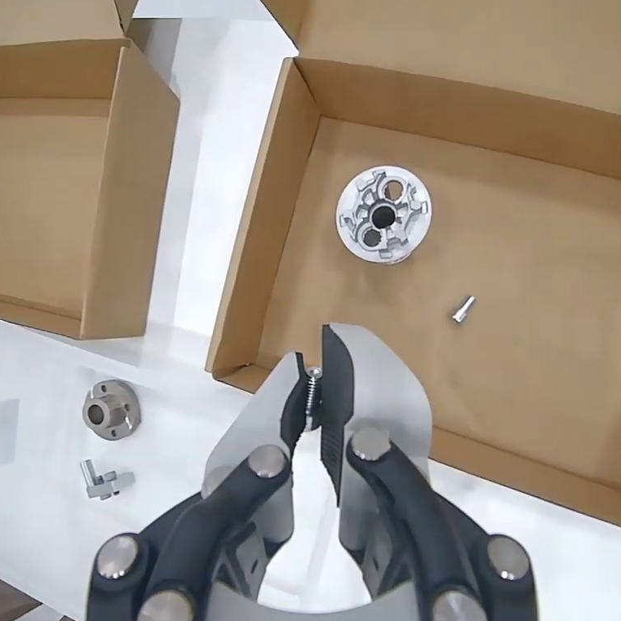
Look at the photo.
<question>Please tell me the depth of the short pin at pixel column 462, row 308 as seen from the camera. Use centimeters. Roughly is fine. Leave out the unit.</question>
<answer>29</answer>
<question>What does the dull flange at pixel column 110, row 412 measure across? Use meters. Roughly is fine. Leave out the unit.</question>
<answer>0.05</answer>
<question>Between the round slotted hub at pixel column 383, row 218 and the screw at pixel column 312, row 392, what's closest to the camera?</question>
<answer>screw</answer>
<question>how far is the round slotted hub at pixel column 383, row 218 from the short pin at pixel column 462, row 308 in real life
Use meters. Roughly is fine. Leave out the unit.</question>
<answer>0.09</answer>
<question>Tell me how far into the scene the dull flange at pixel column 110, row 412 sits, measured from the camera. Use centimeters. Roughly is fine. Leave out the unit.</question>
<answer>34</answer>
